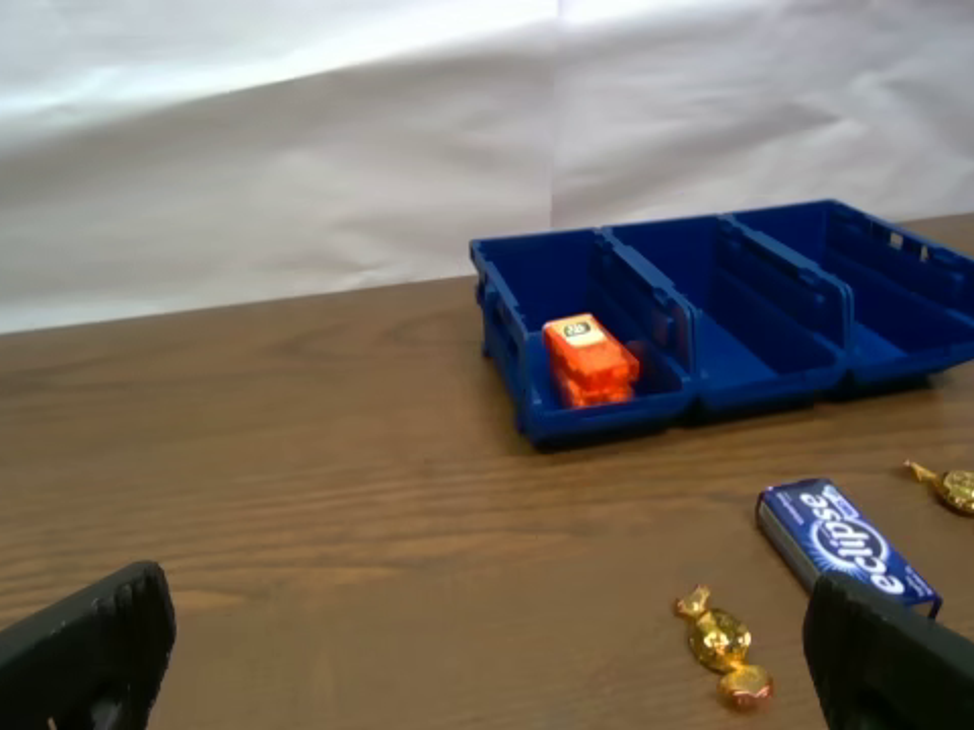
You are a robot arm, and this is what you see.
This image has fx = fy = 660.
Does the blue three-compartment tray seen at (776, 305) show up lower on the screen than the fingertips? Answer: no
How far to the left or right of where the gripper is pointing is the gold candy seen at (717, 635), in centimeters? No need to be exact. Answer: 9 cm to the right
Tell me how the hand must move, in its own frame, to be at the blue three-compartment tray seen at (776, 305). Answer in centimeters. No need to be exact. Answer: 18 cm to the right; 9 cm down; 36 cm forward
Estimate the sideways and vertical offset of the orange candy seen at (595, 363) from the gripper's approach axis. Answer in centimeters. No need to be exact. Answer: 5 cm to the right; 10 cm down
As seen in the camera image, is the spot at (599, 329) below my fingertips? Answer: no
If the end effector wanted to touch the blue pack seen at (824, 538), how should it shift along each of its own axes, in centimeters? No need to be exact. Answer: 15 cm to the right; 13 cm down; 17 cm forward
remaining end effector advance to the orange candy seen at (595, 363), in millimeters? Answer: 290 mm
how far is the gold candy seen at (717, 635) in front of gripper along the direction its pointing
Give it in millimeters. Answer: 128 mm
